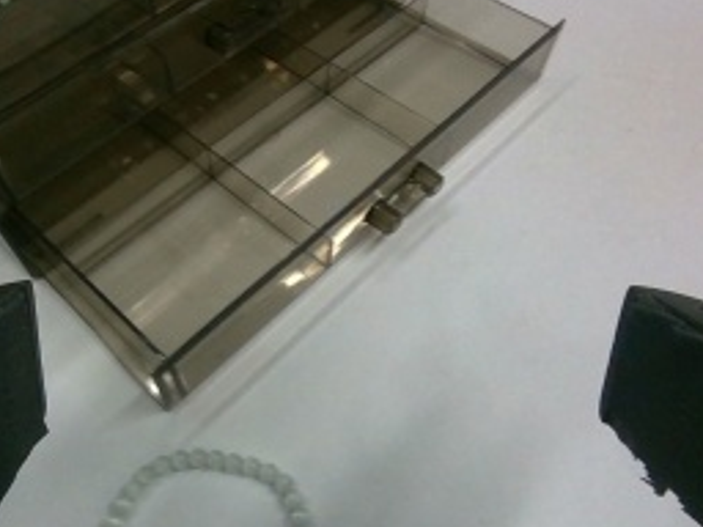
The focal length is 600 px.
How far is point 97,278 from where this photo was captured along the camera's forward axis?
0.717 feet

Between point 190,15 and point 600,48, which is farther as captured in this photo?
point 600,48

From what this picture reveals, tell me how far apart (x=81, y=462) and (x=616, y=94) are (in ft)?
0.906

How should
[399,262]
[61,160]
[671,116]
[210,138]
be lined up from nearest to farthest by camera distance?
[61,160]
[399,262]
[210,138]
[671,116]

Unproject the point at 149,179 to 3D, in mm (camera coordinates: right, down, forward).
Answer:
(-87, -36, 247)

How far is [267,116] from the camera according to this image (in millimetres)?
274

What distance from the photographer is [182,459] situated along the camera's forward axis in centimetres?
18.2

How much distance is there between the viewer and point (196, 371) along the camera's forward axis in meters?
0.189

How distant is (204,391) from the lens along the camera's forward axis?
197 millimetres

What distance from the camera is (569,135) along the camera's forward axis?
279 millimetres

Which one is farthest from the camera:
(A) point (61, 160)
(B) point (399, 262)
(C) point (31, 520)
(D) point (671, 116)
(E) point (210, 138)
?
(D) point (671, 116)

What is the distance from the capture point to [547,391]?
8.22 inches

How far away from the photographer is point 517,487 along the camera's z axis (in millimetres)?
190

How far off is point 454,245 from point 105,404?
14.3 cm

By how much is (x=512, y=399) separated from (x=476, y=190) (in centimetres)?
9.1

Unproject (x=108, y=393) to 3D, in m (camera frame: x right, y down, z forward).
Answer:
(-0.083, 0.045, 0.194)

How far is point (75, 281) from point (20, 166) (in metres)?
0.042

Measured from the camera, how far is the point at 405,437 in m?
0.195

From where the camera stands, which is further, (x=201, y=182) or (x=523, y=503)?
(x=201, y=182)

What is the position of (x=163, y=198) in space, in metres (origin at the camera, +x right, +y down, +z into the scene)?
(-0.079, -0.027, 0.243)

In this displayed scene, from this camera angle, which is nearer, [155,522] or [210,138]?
[155,522]

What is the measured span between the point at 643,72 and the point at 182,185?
223mm
